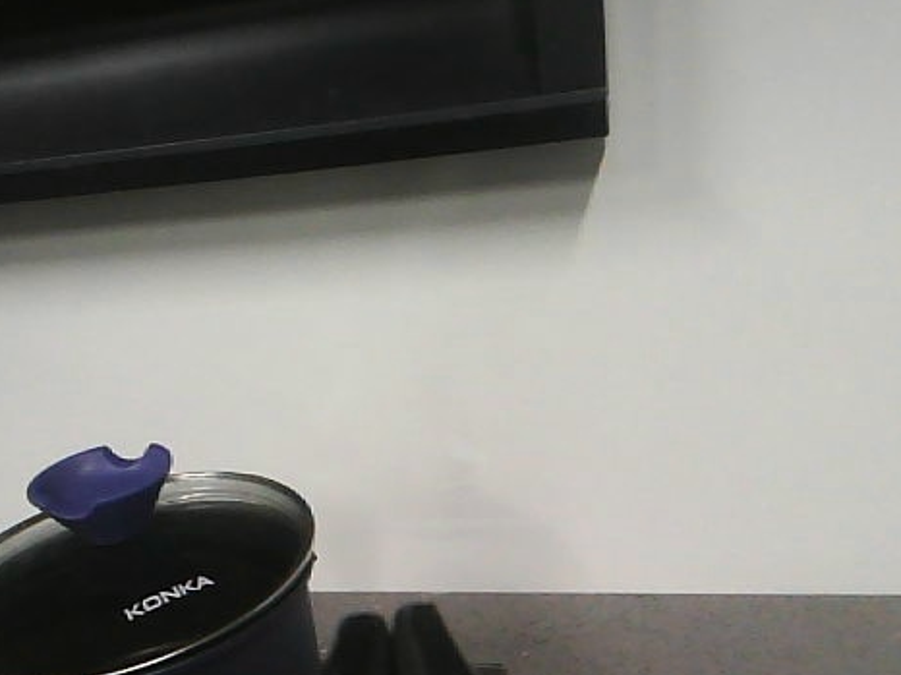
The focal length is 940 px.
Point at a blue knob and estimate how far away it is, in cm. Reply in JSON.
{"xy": [101, 494], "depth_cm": 40.6}
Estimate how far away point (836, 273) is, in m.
0.567
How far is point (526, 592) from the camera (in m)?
0.679
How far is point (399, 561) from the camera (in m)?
0.692
